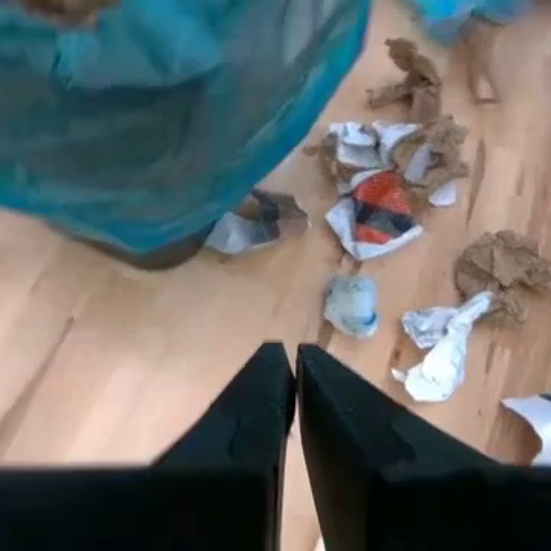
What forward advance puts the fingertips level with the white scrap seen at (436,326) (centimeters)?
Roughly 24.4 centimeters.
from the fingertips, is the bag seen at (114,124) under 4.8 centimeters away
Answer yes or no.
No.
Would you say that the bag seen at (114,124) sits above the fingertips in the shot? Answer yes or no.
Yes.
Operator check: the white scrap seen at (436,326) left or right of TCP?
Right.
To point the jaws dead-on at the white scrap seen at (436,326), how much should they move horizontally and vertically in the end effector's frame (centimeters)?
13.1 centimeters right, then 10.4 centimeters down.
